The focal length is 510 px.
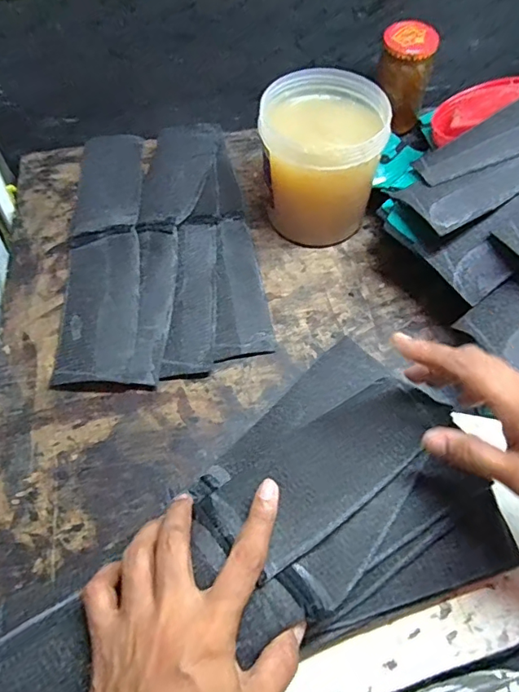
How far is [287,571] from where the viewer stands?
0.297 metres

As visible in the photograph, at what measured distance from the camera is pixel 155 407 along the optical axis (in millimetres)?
445

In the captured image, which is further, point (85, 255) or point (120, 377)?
point (85, 255)

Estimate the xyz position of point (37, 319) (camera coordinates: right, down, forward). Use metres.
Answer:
(-0.215, -0.026, 0.495)

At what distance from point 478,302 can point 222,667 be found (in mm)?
332

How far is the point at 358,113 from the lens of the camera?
1.638ft

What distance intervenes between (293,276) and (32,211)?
30.4 centimetres

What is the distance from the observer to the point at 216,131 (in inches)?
24.80

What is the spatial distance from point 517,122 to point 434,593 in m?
0.412

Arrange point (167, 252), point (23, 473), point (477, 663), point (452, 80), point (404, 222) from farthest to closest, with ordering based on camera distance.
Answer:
1. point (452, 80)
2. point (167, 252)
3. point (404, 222)
4. point (23, 473)
5. point (477, 663)

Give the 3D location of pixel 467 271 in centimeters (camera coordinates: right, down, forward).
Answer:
(17.9, -6.5, 42.8)

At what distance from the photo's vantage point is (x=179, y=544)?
29.3cm

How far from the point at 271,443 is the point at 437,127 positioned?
15.22 inches

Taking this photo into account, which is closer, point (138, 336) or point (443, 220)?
point (443, 220)

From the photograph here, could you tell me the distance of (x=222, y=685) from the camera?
256 millimetres

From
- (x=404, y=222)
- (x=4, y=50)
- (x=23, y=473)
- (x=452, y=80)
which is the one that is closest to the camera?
(x=23, y=473)

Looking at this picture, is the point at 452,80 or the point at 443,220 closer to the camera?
the point at 443,220

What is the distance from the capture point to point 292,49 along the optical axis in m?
0.603

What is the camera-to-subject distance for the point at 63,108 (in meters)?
0.635

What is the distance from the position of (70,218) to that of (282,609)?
17.99 inches

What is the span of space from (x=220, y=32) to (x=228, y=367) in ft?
1.338

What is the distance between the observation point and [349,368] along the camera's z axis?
432mm

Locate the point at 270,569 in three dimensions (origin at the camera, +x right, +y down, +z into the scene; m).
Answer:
(0.006, 0.128, 0.293)
